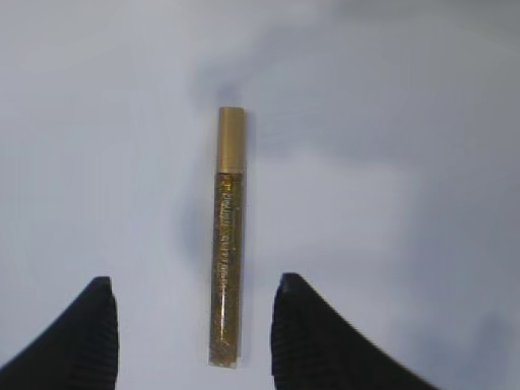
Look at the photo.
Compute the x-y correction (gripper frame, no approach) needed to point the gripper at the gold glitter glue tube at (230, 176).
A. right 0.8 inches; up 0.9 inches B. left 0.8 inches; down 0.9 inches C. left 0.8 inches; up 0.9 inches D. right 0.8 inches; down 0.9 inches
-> D
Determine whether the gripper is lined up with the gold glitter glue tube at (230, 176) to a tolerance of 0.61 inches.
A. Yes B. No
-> B
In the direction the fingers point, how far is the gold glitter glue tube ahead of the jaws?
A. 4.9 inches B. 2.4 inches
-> A
